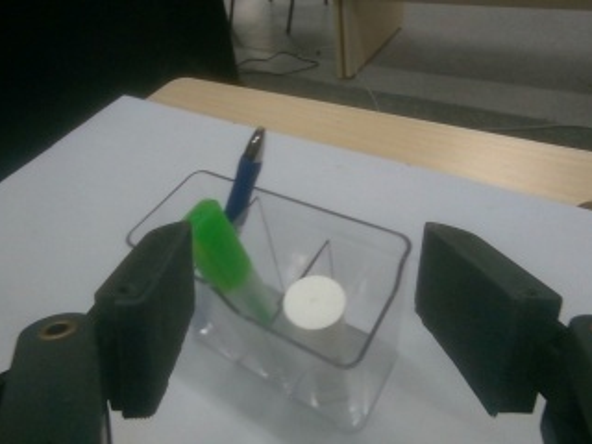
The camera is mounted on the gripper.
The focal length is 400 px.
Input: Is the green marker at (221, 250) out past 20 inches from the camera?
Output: No
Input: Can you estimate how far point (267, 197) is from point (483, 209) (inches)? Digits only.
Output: 7.5
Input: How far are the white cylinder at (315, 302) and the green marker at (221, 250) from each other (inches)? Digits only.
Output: 1.9
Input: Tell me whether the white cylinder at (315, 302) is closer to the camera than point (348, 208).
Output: Yes
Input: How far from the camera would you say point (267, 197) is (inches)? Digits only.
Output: 8.3
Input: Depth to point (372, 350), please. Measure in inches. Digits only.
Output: 6.7
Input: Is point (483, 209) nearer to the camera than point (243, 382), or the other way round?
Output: point (243, 382)
